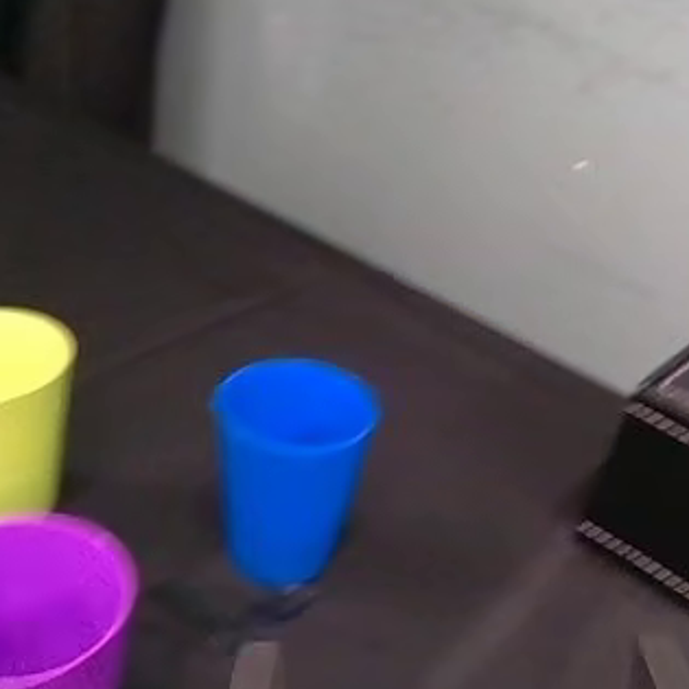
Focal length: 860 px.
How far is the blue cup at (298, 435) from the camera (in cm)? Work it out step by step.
Real span: about 9.5 cm
Endpoints: (290, 359), (315, 577)
Apparent span = sqrt((315 - 290)^2 + (577 - 359)^2) = 219 px
Distance = focal length * real span / apparent span = 860 * 9.5 / 219 = 37.3 cm
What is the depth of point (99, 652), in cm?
23.3
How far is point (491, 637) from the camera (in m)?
0.37
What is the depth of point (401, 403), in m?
0.50
